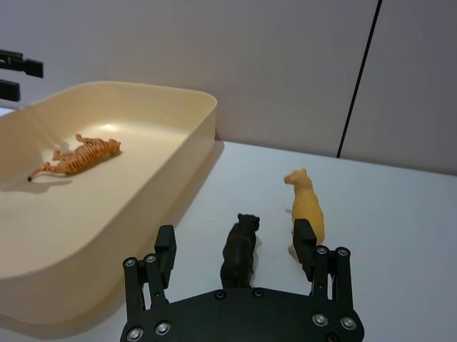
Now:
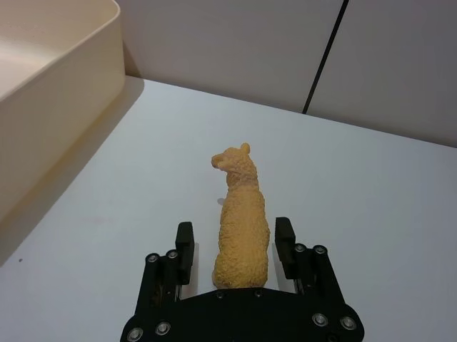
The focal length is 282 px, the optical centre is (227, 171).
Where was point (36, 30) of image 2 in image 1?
[157, 116]
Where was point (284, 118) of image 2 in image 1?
[324, 161]
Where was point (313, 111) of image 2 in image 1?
[344, 155]
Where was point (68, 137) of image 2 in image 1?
[190, 175]
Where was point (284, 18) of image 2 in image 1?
[317, 97]
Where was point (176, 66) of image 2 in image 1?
[246, 131]
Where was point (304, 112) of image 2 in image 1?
[338, 156]
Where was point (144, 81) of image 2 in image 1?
[224, 142]
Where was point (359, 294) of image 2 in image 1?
[387, 260]
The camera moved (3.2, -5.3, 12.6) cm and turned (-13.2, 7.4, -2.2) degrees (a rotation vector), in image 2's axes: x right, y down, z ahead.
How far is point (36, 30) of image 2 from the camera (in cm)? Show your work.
In image 1: (157, 116)
Lens distortion: small
With the camera's turn undone = (157, 116) rotated by (13.2, -7.4, 2.2) degrees = (113, 36)
Shift in x = 113 - 36 = 77 px
Pixels from centre = 113 - 227 = -114 px
Depth = (focal length * move right - pixels from centre * move ahead) / shift = (282 * 3.2 - (-114) * 12.6) / 77 = (902.4 - (-1436.4)) / 77 = 2338.8 / 77 = 30.4 cm
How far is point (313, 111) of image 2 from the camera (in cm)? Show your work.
In image 1: (344, 155)
Lens distortion: small
With the camera's turn undone = (344, 155) rotated by (13.2, -7.4, 2.2) degrees = (308, 94)
Shift in y = 94 - 111 = -17 px
Pixels from centre = 94 - 171 = -77 px
Depth = (focal length * move down - pixels from centre * move ahead) / shift = (282 * (-5.3) - (-77) * 12.6) / (-17) = (-1494.6 - (-970.2)) / (-17) = -524.4 / (-17) = 30.8 cm
